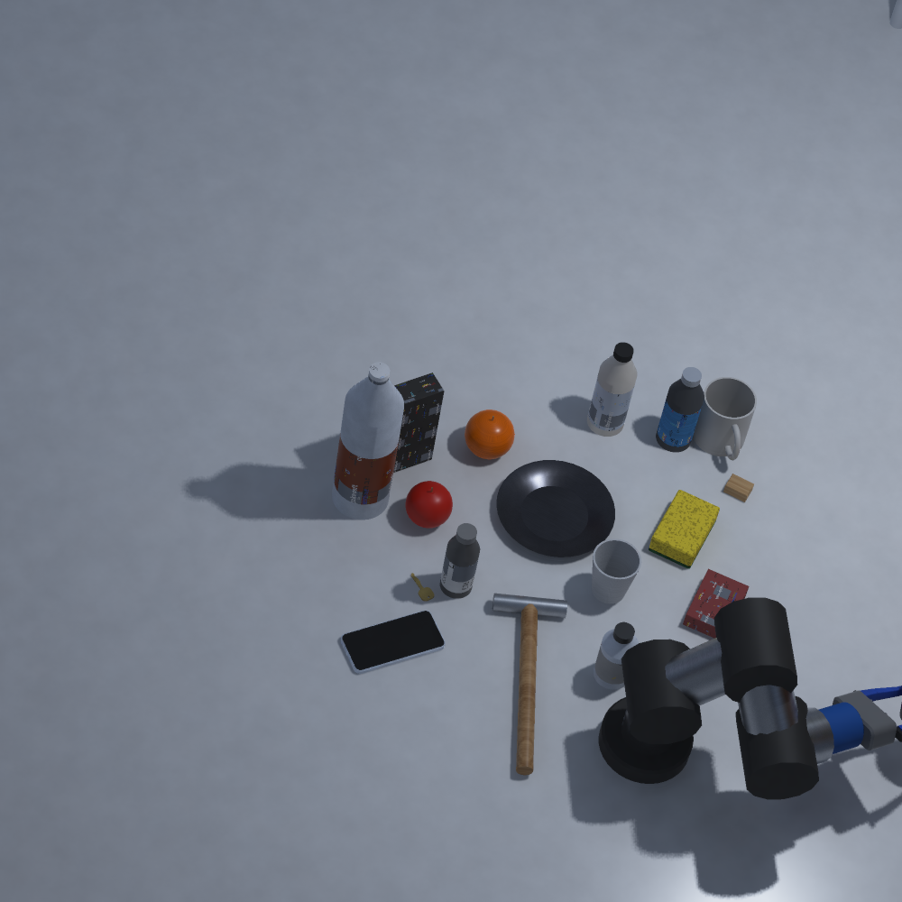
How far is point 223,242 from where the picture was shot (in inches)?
179.55

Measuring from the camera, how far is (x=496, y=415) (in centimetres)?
431.8

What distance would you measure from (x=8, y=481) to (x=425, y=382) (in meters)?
0.649

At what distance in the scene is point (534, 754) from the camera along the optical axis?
4037 millimetres

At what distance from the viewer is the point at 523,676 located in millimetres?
4089

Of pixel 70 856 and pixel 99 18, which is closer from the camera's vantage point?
pixel 70 856

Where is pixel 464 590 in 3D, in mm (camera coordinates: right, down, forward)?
(20, 209, 4172)

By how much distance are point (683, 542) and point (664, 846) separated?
0.513m

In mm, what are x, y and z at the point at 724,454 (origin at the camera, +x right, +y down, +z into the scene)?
(433, 5, 4406)

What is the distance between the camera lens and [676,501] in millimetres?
4301

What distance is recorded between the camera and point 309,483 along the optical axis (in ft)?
14.060

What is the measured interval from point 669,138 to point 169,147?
2.837ft

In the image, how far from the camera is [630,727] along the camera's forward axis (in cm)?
391.8

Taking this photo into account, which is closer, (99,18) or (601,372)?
(601,372)

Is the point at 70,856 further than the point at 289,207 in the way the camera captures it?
No

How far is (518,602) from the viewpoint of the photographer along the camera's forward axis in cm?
416.5

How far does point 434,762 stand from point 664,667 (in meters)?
0.366

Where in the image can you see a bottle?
(460, 562)
